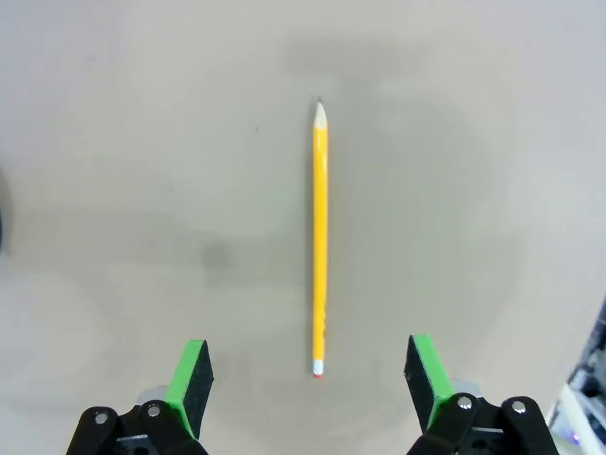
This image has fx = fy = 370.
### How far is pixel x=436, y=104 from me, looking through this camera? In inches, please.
8.0 inches.

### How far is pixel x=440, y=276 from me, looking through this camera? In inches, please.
9.4 inches.

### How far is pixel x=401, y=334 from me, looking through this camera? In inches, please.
9.9 inches.

